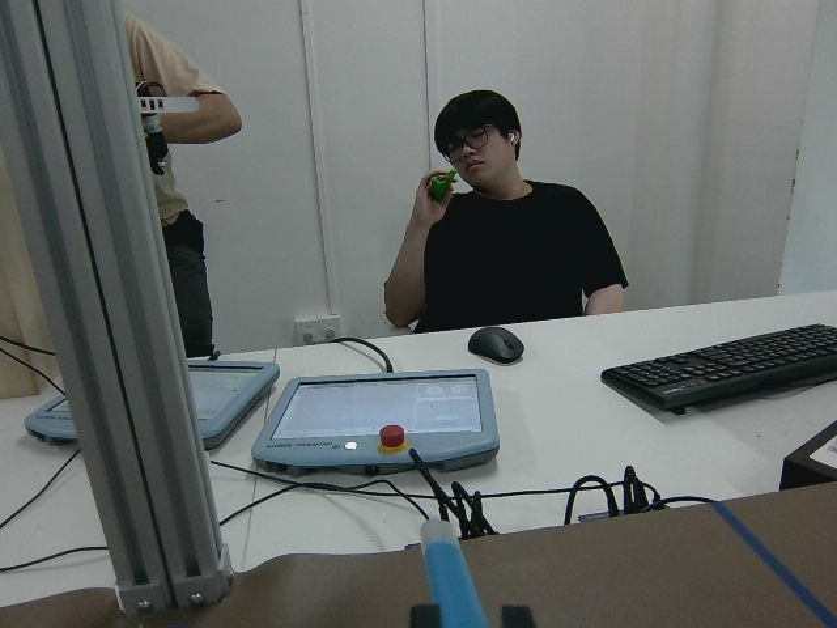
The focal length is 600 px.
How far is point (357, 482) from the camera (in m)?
0.703
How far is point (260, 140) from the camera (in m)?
2.159
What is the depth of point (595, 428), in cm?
79.7
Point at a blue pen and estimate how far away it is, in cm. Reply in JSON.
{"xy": [451, 585], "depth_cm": 19.6}
